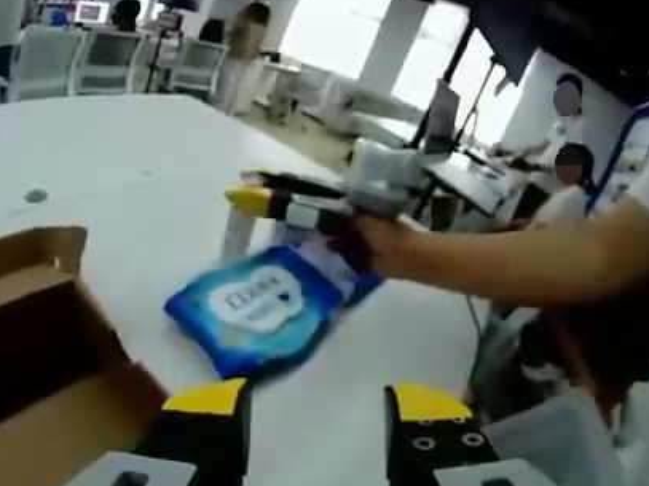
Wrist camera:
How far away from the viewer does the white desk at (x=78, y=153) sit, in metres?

0.499 m

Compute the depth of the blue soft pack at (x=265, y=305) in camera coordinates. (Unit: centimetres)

33.6 cm

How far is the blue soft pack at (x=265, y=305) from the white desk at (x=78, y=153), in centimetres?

49.6 cm

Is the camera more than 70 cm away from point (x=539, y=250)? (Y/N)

N

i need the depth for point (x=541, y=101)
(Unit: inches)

129.2 in

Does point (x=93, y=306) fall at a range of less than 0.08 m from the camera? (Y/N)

N

